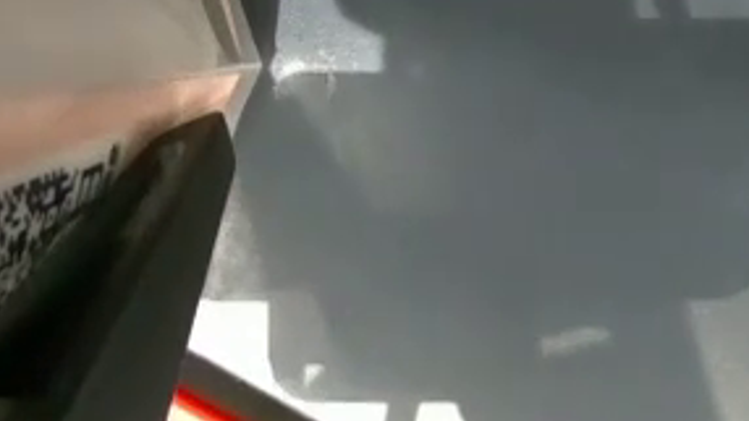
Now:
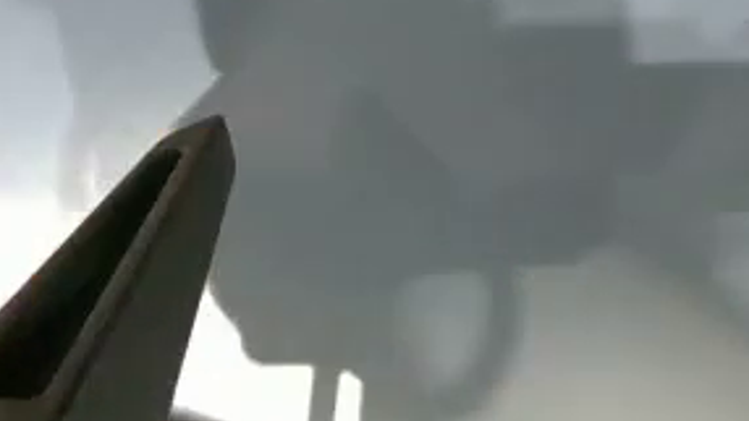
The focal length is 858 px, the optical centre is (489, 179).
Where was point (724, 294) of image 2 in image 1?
out of view
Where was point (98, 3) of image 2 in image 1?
[531, 75]
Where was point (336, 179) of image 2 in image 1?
[743, 320]
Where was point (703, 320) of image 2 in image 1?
out of view
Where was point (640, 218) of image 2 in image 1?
out of view
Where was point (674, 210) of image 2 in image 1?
out of view
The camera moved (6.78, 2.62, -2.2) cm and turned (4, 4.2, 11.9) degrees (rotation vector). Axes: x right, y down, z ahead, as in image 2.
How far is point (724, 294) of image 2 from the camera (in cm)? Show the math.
Same point in image 1: out of view, so can't triangulate
Depth ≈ 18.2 cm
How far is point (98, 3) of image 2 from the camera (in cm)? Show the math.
Same point in image 1: (531, 75)
Lens distortion: small
Corrected for the turn = (531, 75) rotated by (-4, -4.2, -11.9) degrees = (452, 135)
Shift in x = 452 - 98 = 354 px
Pixels from centre = 452 - 489 = -37 px
Depth = (focal length × move right - pixels from centre × move ahead) / shift = (858 × 6.78 - (-37) × (-2.2)) / 354 = (5817.24 - 81.4) / 354 = 5735.84 / 354 = 16.2 cm
